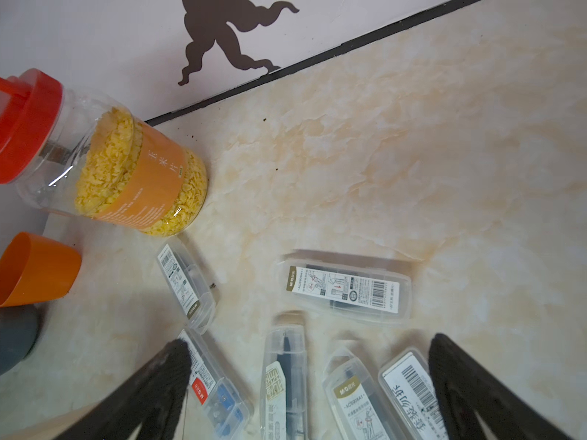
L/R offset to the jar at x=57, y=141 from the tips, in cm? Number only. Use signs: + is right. -24.4
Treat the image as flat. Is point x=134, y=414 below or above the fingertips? below
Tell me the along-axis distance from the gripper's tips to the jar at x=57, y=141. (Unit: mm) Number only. 175
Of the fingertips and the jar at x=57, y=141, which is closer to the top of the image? the jar at x=57, y=141
